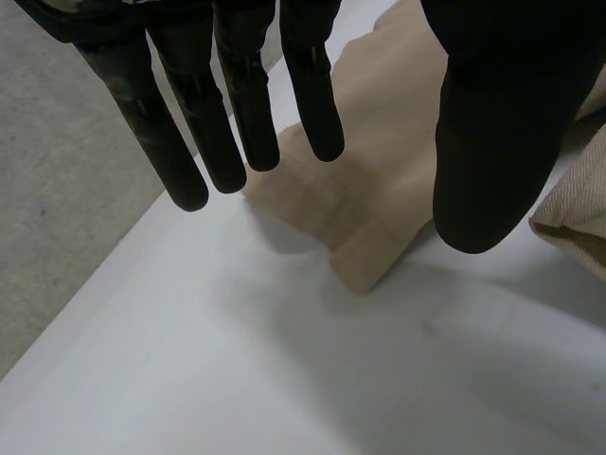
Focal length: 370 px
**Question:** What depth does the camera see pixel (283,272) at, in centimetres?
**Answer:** around 22.0 centimetres

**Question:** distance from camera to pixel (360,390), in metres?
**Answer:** around 0.138 metres

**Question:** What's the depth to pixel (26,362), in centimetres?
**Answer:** around 45.4 centimetres

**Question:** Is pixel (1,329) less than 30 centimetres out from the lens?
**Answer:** nope

